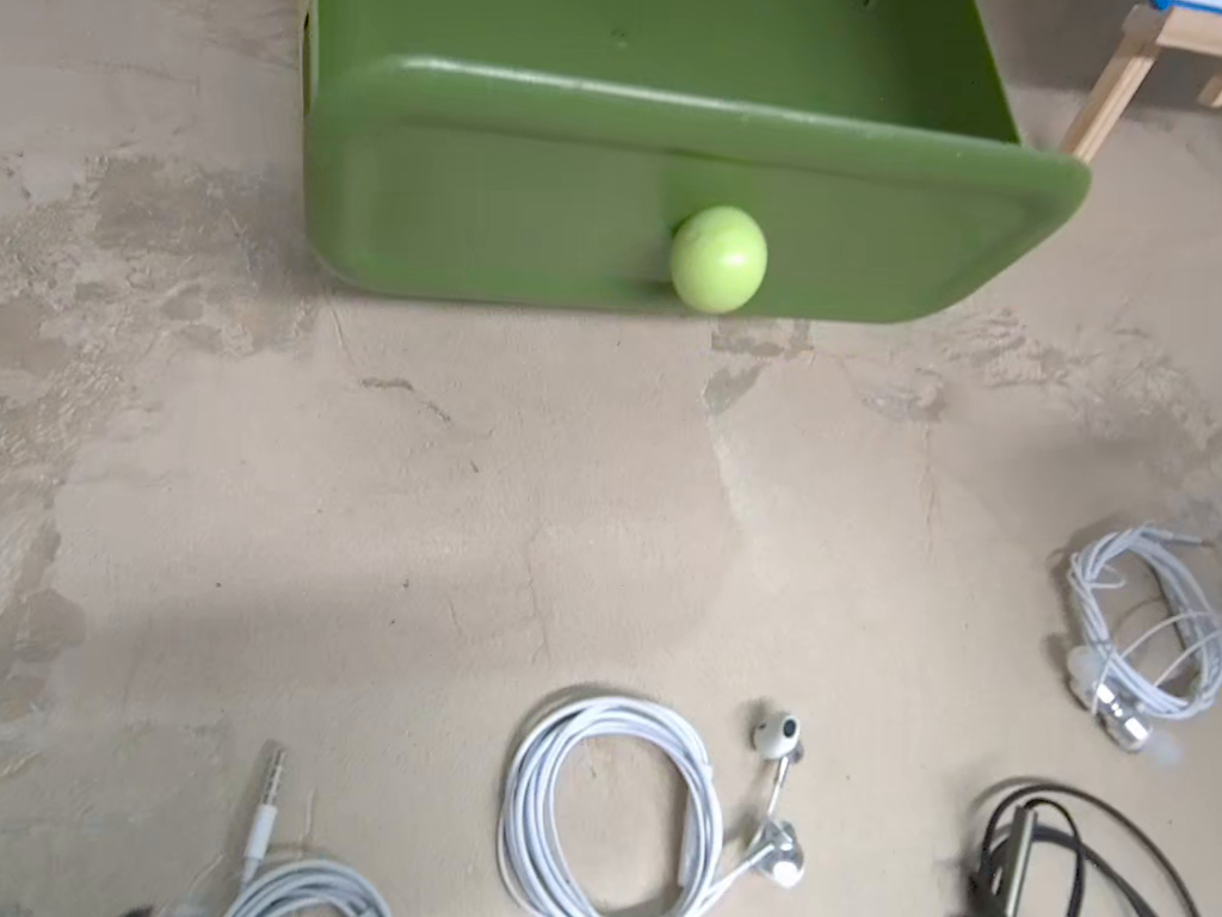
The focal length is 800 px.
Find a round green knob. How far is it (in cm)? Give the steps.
Position in the image: (714, 244)
Edges: (670, 260), (766, 260)
Size in pixels = 766 - 670 = 96 px
True size ~ 2.3 cm
Depth = focal length * true size / size in pixels = 800 * 2.3 / 96 = 19.2 cm
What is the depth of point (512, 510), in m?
0.264
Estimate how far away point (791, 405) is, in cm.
31.6
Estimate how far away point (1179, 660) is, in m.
0.317
